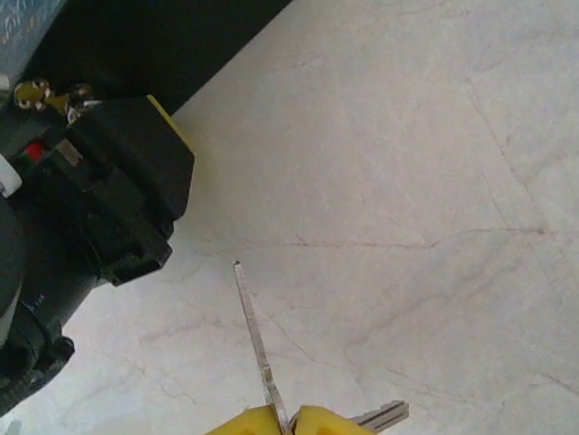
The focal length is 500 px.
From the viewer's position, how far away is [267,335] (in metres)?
0.23

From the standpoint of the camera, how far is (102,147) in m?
0.20

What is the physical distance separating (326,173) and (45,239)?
11.4cm

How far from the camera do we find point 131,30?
0.683 ft

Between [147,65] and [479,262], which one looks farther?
[147,65]

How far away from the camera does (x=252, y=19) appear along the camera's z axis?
0.23m

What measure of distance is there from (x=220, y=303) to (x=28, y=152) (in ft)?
0.38

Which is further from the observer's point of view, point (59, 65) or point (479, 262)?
point (59, 65)

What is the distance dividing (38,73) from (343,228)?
0.463 ft

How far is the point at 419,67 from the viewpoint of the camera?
19.0 cm

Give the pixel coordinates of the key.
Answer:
(257, 338)

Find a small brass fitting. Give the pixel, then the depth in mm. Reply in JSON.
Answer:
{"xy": [45, 96], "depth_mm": 208}

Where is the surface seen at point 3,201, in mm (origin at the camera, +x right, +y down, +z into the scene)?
(-64, -4, 111)

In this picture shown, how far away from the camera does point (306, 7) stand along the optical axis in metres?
0.23

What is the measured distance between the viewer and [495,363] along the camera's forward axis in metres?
0.17

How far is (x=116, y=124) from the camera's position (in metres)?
0.20

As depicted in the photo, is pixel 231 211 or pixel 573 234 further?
pixel 231 211

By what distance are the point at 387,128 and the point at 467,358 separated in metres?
0.09

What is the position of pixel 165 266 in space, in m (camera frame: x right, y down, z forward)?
(-0.072, 0.029, 0.288)
